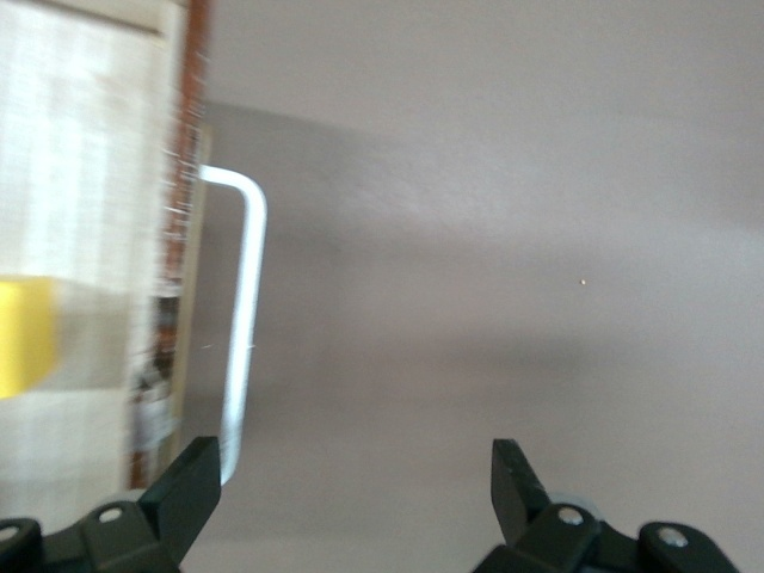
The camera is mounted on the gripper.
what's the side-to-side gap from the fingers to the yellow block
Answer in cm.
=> 21.8 to the left
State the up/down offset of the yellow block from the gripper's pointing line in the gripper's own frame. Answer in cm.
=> 3.9 up
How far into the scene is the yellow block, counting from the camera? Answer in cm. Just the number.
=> 29.2
